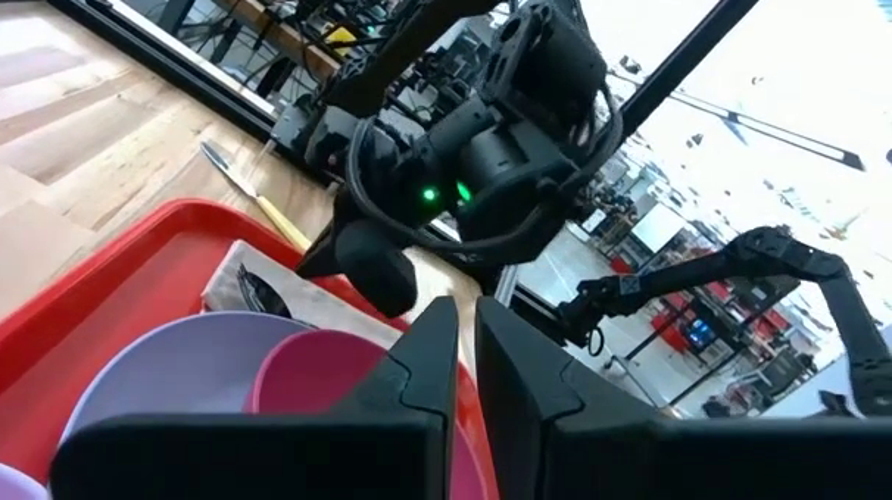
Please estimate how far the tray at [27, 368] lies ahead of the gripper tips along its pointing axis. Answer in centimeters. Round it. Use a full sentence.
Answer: Looking down the gripper's axis, the fingertips are behind the tray at [27, 368] by 11 centimeters.
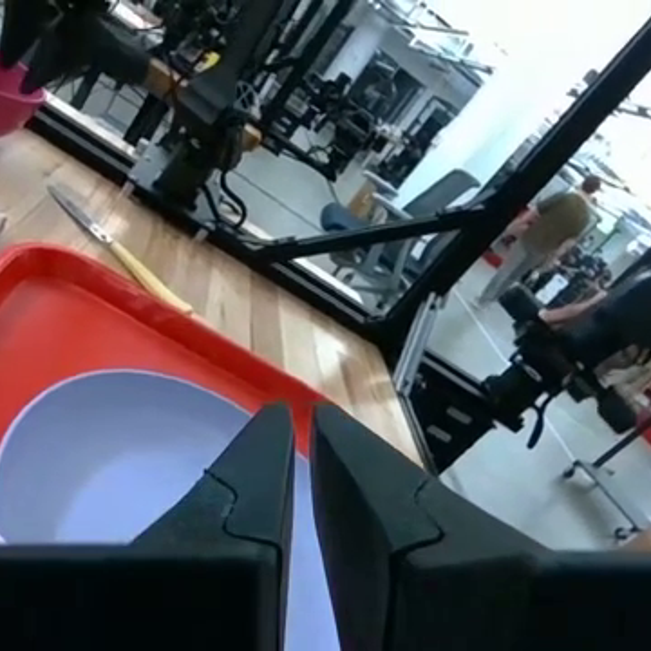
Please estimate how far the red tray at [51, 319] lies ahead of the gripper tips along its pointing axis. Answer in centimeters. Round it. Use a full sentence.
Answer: Looking down the gripper's axis, the fingertips are behind the red tray at [51, 319] by 32 centimeters.
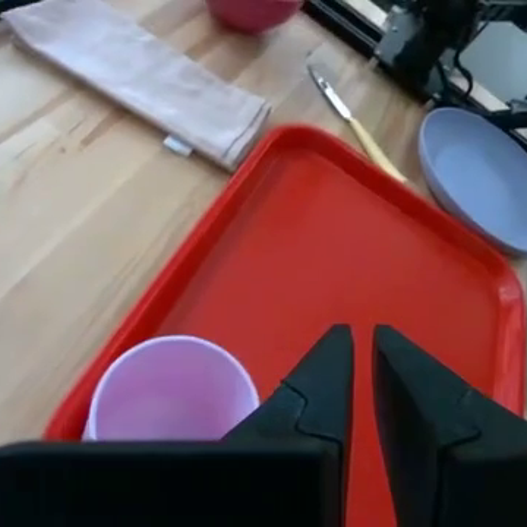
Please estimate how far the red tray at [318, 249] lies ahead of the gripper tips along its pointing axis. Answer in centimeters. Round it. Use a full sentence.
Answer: Looking down the gripper's axis, the fingertips are behind the red tray at [318, 249] by 35 centimeters.
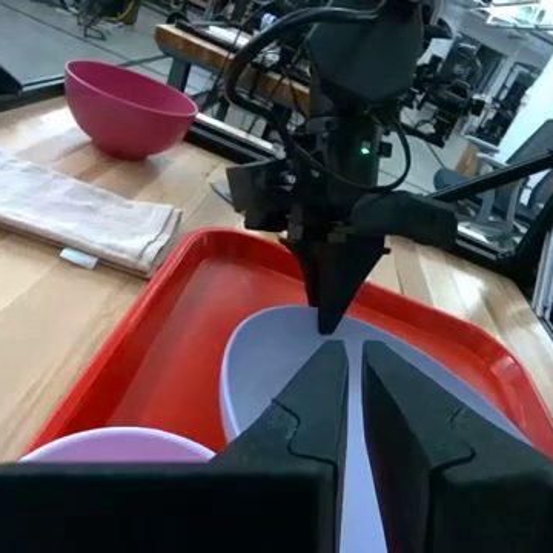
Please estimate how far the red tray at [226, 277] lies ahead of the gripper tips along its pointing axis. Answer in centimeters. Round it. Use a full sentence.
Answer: Looking down the gripper's axis, the fingertips are behind the red tray at [226, 277] by 33 centimeters.
